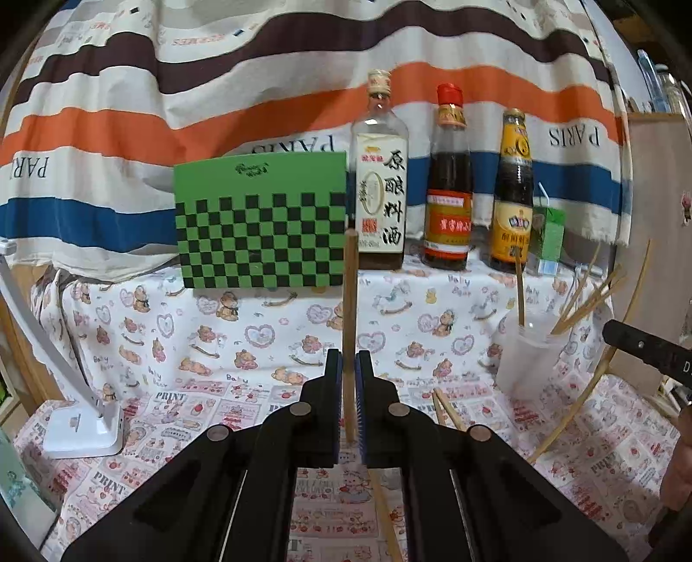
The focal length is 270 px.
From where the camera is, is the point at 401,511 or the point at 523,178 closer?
the point at 401,511

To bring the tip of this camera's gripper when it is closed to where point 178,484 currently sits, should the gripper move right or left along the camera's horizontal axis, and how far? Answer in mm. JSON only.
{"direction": "left", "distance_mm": 38}

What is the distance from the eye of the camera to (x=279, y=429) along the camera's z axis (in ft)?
0.20

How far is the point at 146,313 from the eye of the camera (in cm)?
27.8

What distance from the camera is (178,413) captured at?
252 mm

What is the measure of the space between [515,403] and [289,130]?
0.49 metres

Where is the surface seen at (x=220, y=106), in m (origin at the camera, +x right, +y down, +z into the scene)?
(-0.151, -0.222, 0.241)

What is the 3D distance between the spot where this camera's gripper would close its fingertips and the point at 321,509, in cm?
15.1

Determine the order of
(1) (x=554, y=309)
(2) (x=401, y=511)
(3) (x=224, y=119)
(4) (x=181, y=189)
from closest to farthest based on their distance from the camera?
(2) (x=401, y=511) < (4) (x=181, y=189) < (3) (x=224, y=119) < (1) (x=554, y=309)

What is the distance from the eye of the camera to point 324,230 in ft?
0.81

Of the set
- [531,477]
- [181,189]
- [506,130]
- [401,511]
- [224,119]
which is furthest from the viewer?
[506,130]

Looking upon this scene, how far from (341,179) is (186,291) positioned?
213mm

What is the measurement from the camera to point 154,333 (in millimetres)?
287

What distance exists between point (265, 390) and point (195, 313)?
0.428 feet

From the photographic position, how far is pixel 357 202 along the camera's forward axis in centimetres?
29.3

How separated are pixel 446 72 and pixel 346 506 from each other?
542 millimetres

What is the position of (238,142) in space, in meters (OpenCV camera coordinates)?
(-0.140, -0.194, 0.294)

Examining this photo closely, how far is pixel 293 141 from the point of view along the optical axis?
343 mm

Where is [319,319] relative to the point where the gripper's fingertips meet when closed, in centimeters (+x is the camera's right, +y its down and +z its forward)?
(-2.8, 0.1, 17.1)

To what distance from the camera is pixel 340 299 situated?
11.63 inches

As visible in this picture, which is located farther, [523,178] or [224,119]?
[523,178]

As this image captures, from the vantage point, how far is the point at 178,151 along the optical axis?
0.26 meters

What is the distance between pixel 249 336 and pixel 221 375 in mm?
79

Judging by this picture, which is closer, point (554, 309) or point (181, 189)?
point (181, 189)

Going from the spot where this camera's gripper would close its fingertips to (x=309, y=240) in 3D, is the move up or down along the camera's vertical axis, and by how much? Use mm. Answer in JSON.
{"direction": "up", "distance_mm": 80}

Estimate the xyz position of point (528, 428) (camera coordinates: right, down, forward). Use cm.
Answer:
(21.9, 16.6, 22.7)

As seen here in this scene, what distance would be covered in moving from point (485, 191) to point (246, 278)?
335 mm
